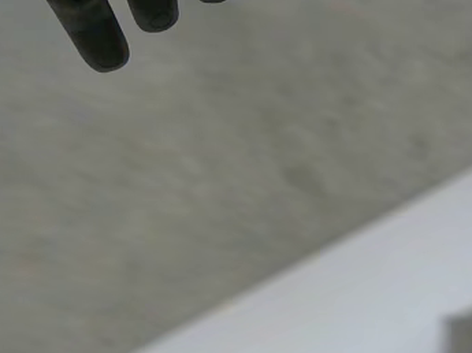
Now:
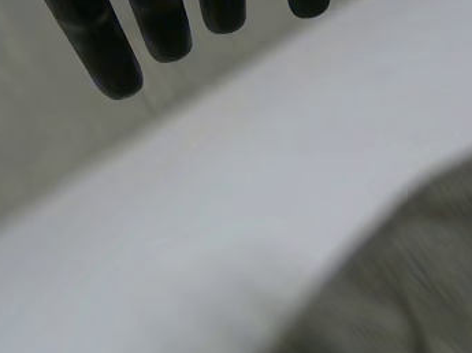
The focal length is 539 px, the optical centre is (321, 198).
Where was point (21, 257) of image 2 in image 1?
[164, 348]
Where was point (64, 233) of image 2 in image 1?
[203, 333]
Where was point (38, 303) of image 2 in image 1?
out of view
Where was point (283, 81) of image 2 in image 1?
[412, 218]
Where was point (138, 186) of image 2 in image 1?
[270, 301]
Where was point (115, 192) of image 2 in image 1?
[250, 302]
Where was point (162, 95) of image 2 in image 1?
[302, 218]
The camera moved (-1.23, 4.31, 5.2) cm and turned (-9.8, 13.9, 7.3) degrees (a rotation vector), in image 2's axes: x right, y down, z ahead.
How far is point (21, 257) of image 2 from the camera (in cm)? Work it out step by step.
Same point in image 1: (164, 348)
Lens distortion: small
With the camera's turn undone = (164, 348) rotated by (9.8, -13.9, -7.3) degrees = (34, 291)
Disparity in y = 291 - 257 = 34 px
Pixels from centre = 291 - 198 = 93 px
Depth = (focal length * move down - pixels from centre * move ahead) / disparity = (539 * 4.31 - 93 * 5.2) / 34 = (2323.09 - 483.6) / 34 = 1839.49 / 34 = 54.1 cm
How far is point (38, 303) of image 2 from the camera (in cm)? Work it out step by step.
Same point in image 1: out of view, so can't triangulate
Depth ≈ 45.1 cm
